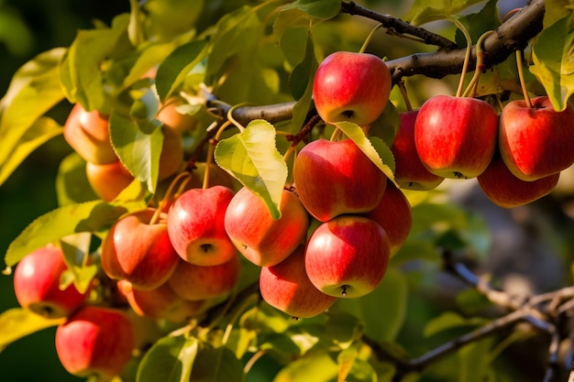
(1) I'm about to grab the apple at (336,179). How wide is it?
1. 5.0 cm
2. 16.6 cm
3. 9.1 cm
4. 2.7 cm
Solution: 1
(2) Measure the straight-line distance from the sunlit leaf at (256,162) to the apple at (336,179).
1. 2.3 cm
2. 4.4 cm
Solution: 2
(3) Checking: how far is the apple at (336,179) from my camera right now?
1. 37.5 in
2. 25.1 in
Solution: 2
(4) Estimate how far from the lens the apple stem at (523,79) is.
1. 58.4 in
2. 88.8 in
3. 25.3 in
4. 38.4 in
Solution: 3
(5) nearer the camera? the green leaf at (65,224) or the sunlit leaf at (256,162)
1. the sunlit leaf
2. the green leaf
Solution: 1
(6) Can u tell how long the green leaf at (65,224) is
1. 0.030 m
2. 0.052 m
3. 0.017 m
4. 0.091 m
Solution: 4
